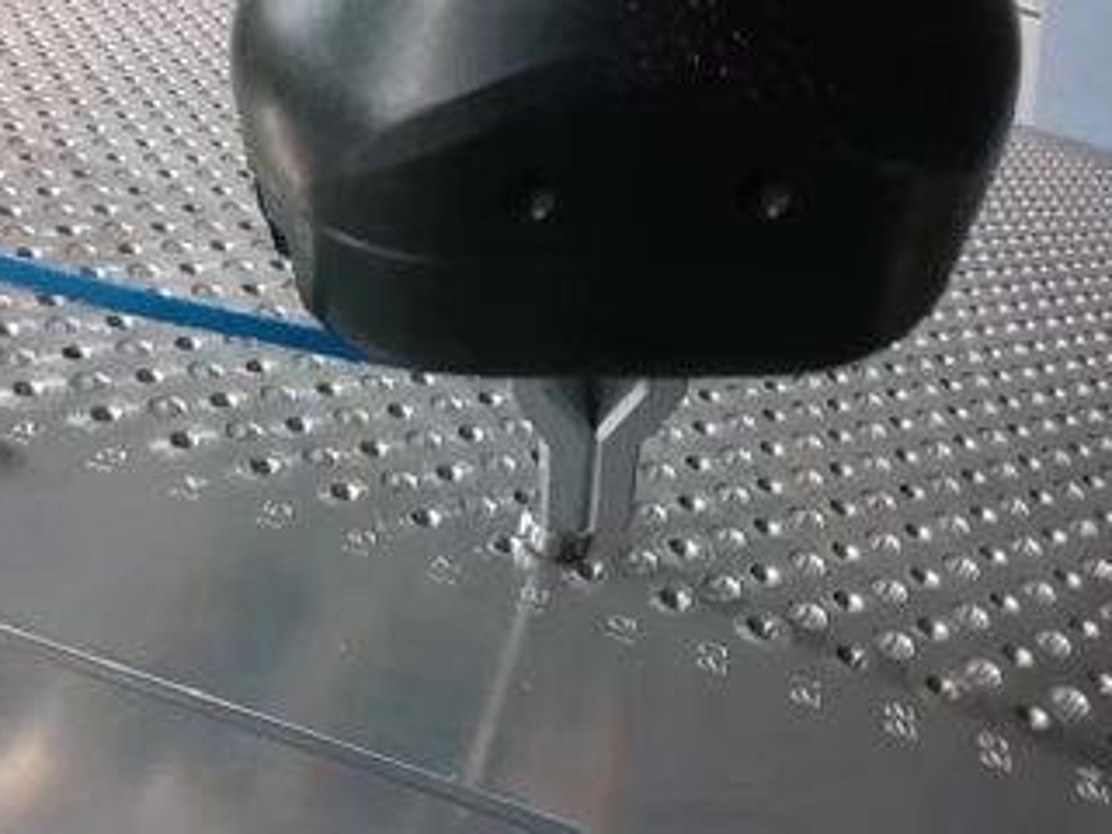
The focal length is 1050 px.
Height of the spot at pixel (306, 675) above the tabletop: 0.000 meters
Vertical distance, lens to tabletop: 0.150 meters
